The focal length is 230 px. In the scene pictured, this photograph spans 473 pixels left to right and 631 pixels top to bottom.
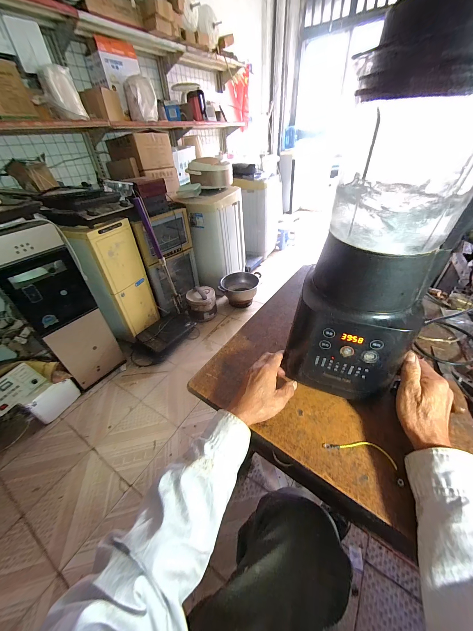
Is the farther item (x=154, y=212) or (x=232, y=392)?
(x=154, y=212)

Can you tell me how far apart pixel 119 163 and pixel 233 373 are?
1887 mm

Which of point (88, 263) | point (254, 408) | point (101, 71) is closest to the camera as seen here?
point (254, 408)

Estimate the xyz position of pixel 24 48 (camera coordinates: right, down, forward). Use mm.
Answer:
(-947, -1191, 1027)

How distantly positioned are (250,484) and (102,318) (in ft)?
3.729

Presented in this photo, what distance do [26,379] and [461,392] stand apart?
5.098 feet

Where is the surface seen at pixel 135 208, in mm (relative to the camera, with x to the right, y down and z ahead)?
(-574, -609, 1309)

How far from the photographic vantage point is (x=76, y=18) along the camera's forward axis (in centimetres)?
120.5

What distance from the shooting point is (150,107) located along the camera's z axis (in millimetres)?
1583

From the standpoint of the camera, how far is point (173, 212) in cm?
154.4

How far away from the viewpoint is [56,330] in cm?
113.9

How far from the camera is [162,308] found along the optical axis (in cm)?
171.8

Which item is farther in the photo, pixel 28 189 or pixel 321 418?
pixel 28 189

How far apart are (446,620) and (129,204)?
1.609m

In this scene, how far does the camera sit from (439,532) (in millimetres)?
257

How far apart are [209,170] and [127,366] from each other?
1492 millimetres

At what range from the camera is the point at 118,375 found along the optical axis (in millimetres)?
1441

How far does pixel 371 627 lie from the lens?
71.3 cm

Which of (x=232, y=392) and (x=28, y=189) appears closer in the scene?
(x=232, y=392)

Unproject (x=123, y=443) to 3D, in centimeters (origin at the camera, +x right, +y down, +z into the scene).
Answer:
(-55.1, 62.5, 112.0)

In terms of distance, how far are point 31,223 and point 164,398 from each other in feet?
3.366

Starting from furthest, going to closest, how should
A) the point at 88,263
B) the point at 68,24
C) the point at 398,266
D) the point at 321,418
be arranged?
1. the point at 68,24
2. the point at 88,263
3. the point at 321,418
4. the point at 398,266

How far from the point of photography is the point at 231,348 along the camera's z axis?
1.724ft
